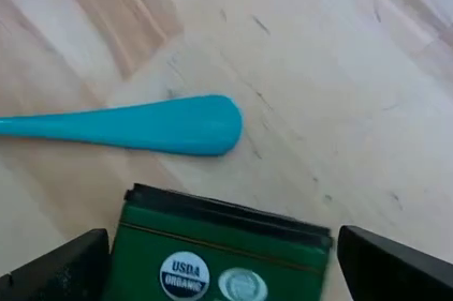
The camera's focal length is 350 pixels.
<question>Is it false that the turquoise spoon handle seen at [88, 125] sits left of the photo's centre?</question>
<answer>No.</answer>
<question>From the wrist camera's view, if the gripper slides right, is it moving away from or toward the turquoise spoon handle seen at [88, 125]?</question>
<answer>Away from.</answer>
